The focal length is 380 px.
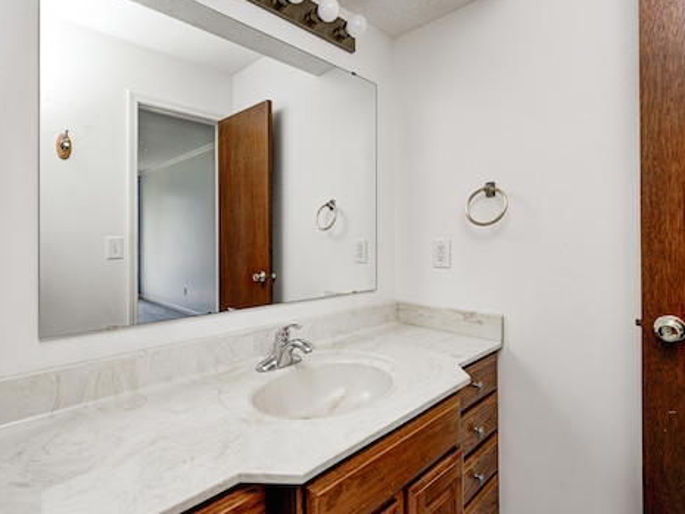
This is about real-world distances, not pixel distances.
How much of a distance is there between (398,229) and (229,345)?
0.97 metres

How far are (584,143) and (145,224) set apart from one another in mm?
1385

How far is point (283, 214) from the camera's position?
53.5 inches

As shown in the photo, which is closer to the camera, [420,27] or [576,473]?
[576,473]

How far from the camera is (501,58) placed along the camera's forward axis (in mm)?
1437

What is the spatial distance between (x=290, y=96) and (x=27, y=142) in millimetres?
823

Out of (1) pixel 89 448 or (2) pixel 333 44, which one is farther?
(2) pixel 333 44

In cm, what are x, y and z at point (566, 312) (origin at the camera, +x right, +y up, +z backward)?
(74, -18, -135)

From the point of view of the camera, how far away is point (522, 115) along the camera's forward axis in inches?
55.1

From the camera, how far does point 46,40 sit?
31.4 inches

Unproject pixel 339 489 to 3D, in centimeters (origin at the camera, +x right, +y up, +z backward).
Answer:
(-1, -44, -74)

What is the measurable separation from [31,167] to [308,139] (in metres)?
0.88

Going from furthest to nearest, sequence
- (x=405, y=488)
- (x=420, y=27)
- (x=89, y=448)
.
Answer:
(x=420, y=27), (x=405, y=488), (x=89, y=448)

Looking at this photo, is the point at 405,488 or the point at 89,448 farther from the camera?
the point at 405,488

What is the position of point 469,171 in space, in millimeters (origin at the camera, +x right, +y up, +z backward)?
(493, 343, -1531)

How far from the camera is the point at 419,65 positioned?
1.66 meters

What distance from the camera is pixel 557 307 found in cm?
136

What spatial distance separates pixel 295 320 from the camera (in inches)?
53.0

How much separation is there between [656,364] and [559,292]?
32cm

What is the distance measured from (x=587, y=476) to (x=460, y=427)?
1.72 ft

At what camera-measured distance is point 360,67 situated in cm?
159

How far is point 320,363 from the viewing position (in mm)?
1239

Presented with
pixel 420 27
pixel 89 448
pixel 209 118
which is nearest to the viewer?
pixel 89 448
